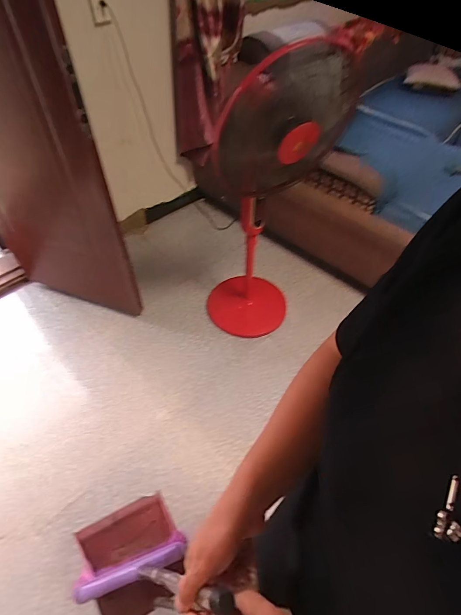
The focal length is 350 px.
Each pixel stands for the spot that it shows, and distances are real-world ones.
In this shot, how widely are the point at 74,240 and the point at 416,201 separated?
62.45 inches

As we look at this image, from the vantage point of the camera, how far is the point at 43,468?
1.334 m

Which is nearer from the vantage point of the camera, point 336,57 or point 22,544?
point 22,544

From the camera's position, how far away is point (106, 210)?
140.8 cm

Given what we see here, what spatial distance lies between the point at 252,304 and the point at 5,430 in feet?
3.996

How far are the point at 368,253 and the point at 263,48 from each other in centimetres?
141.3

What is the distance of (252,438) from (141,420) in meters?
0.467

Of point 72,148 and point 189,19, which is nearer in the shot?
point 72,148

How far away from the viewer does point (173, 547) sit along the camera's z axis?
3.054 ft

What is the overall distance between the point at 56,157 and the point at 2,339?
106.7cm

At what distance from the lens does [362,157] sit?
1.819 metres

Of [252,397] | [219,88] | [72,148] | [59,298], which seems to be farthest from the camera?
[59,298]

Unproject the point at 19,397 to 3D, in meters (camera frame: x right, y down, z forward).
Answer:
(-0.939, 0.402, 1.569)

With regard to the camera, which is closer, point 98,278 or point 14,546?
point 14,546

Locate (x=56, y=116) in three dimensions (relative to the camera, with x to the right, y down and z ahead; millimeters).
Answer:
(-525, -576, 1062)

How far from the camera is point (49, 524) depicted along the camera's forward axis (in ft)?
4.007

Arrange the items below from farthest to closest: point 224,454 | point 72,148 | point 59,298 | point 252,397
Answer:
point 59,298 > point 252,397 > point 224,454 > point 72,148

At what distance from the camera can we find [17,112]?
1.100m

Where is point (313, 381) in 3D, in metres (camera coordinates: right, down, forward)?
(0.103, 0.091, 0.438)

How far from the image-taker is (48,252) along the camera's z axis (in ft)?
5.408

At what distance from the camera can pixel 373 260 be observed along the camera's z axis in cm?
165.9

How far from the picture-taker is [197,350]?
5.551 feet

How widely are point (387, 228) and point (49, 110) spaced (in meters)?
1.401
